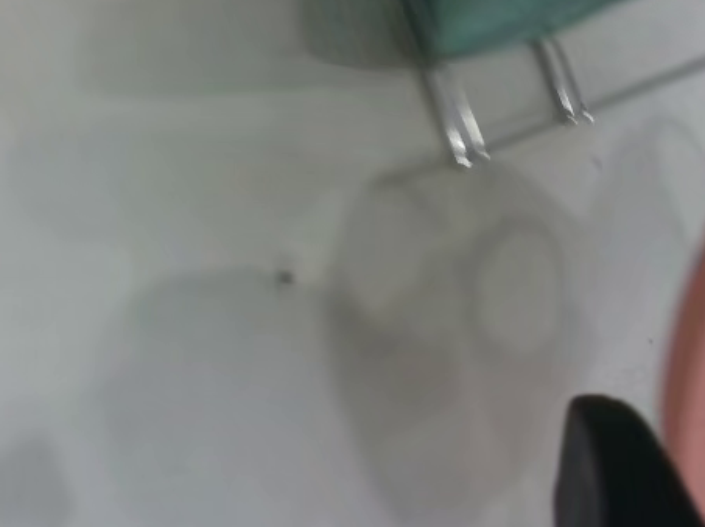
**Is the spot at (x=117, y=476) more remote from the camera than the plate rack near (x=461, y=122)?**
nope

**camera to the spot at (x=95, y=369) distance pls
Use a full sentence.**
Relative to the camera, the spot at (x=95, y=369) sits at a depth of 0.24 metres.

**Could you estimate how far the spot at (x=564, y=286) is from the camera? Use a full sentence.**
Looking through the camera, the spot at (x=564, y=286) is about 0.40 metres away.

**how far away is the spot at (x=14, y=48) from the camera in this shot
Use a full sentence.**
The z-distance from the camera to the spot at (x=14, y=48) is 0.25 metres.

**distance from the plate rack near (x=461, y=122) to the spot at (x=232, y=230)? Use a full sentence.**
Measured in 3D, the distance from the plate rack near (x=461, y=122) to the spot at (x=232, y=230) is 0.13 metres.

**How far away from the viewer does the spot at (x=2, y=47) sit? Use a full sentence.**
Seen from the camera, the spot at (x=2, y=47) lies at a depth of 0.24 metres.

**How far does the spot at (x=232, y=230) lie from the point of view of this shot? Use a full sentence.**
The spot at (x=232, y=230) sits 0.28 metres from the camera.

